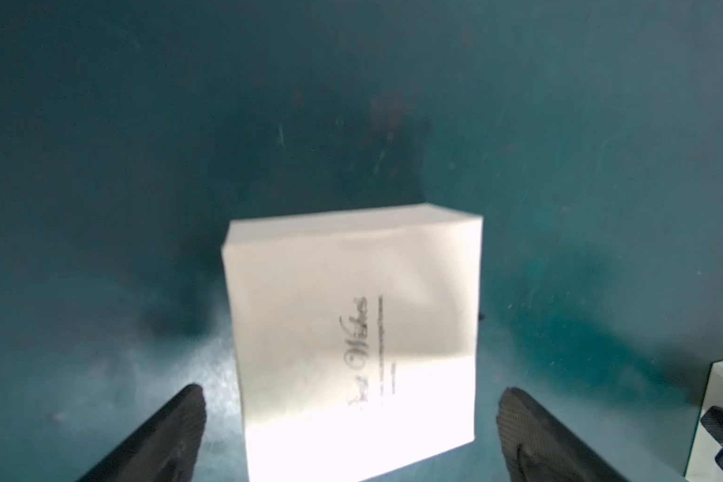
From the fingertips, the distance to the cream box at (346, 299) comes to 35 mm.
